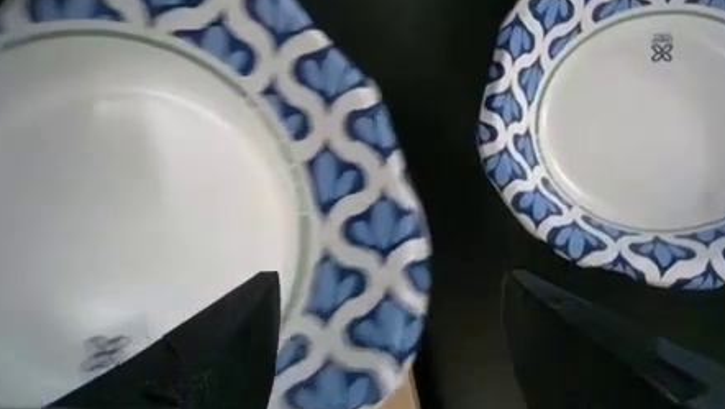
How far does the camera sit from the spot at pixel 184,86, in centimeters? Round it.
18
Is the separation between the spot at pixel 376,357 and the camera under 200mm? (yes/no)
Yes.
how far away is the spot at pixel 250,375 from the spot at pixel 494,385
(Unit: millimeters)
267
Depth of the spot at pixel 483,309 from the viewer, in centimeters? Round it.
32
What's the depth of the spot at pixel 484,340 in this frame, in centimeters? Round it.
32
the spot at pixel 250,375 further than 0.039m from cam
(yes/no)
Yes.
